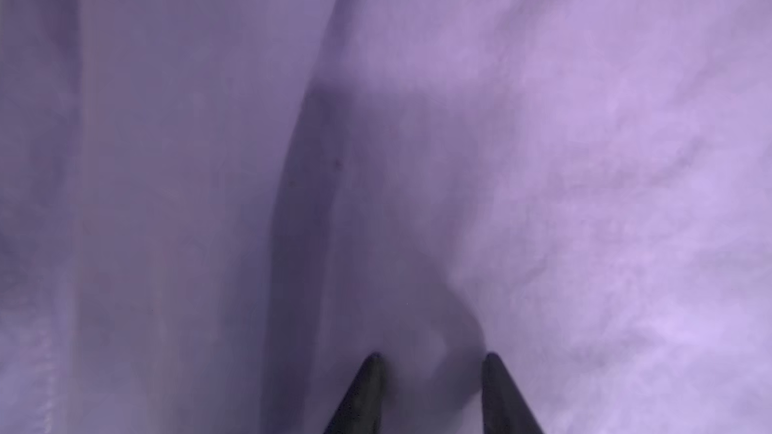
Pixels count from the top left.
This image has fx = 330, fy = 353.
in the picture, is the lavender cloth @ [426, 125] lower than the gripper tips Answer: No.
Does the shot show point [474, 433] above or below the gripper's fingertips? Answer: Below.
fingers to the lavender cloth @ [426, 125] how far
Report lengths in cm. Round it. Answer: 7 centimeters.
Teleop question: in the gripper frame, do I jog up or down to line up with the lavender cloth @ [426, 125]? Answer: Up.
